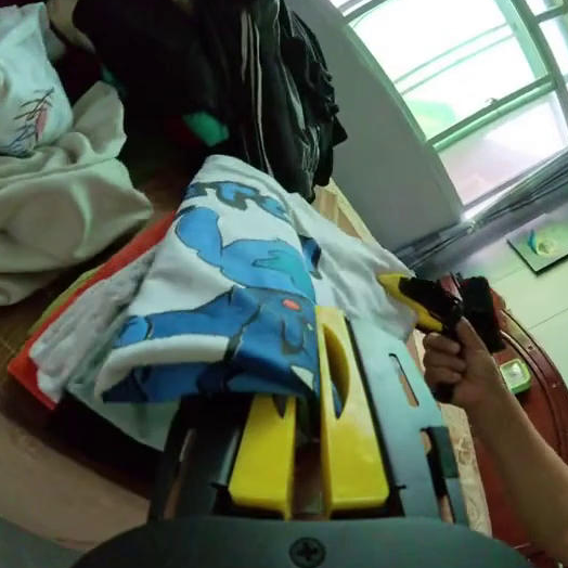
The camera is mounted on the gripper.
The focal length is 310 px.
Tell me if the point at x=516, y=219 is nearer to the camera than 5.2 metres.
Yes.
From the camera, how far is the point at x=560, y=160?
Roughly 2.047 metres from the viewpoint.
